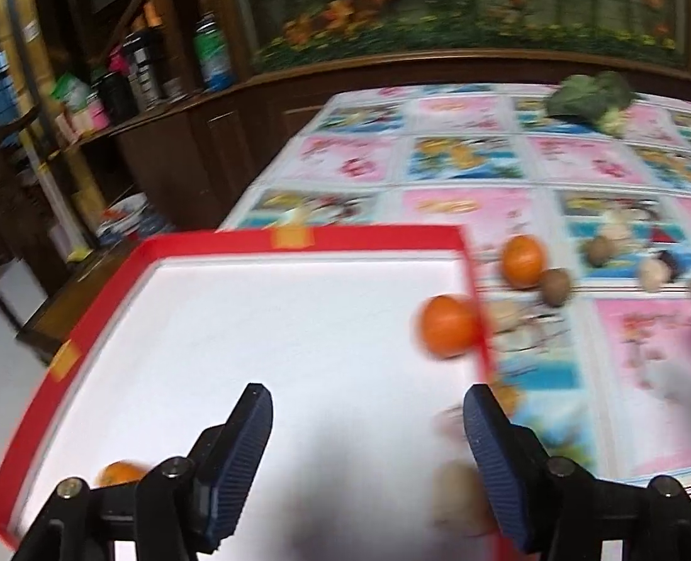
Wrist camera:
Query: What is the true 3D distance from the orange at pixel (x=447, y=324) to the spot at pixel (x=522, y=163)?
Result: Approximately 27.3 cm.
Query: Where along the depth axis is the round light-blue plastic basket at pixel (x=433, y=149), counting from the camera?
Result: No round light-blue plastic basket in this image.
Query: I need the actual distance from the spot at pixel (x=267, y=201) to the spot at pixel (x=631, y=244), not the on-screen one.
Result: Approximately 33.6 cm.
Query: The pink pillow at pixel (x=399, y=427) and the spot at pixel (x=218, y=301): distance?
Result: Not found.
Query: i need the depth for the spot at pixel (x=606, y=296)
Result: Approximately 21.7 cm.
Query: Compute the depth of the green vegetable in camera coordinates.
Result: Approximately 40.7 cm.
